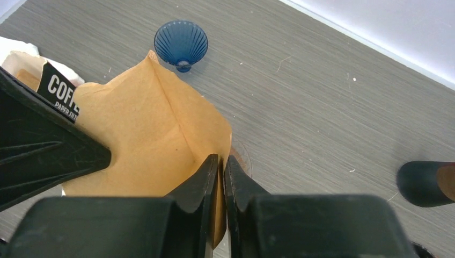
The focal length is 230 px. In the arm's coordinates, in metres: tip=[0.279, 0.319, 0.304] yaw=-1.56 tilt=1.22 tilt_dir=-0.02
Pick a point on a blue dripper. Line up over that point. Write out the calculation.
Blue dripper: at (181, 37)
Where the gripper would land: (220, 160)
Offset right in the image ≈ -0.060 m
Offset up in the image ≈ 0.282 m
Image right, in the arm's axes = (cos(yaw), sin(yaw)) = (cos(-1.56), sin(-1.56)) = (0.011, -1.000)
Image up, in the arm's axes = (-sin(yaw), cos(yaw)) = (1.000, 0.011)
Move = offset right × image right + offset up × image up = -0.060 × (0.011, -1.000) + 0.282 × (1.000, 0.011) = (0.281, 0.063) m
New position = tip + move = (0.279, 0.319) + (0.281, 0.063) = (0.560, 0.382) m
Length of the move = √(0.281² + 0.063²) = 0.288 m
Lined up already (within 0.02 m)? 0.288 ≥ 0.02, so no
